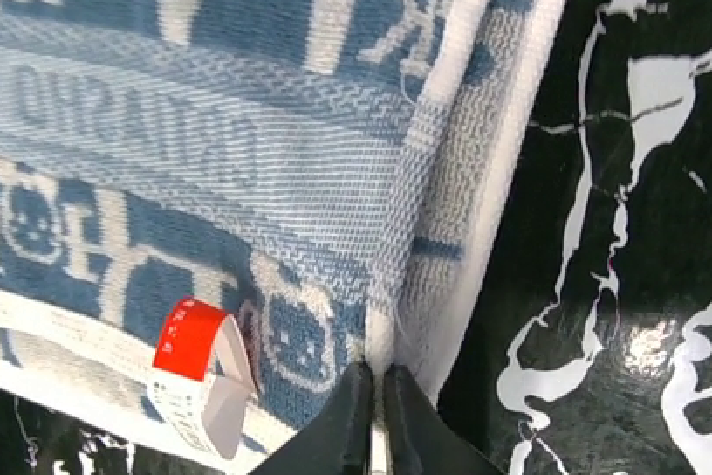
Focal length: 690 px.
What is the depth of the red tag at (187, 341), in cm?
17.2
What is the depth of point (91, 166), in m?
0.19
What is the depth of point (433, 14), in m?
0.14
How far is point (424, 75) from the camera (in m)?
0.15
